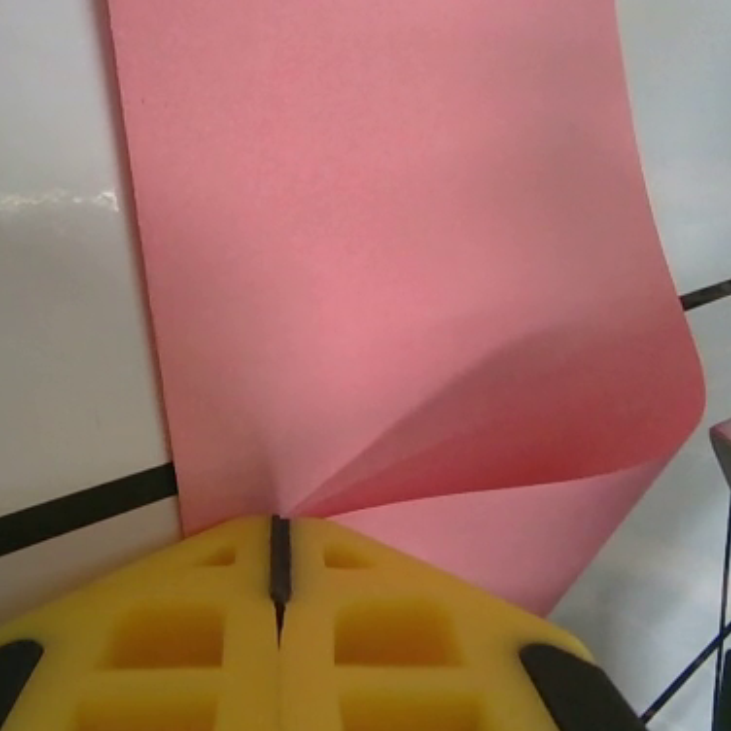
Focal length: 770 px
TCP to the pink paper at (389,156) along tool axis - 0.03 m
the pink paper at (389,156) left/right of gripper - Right
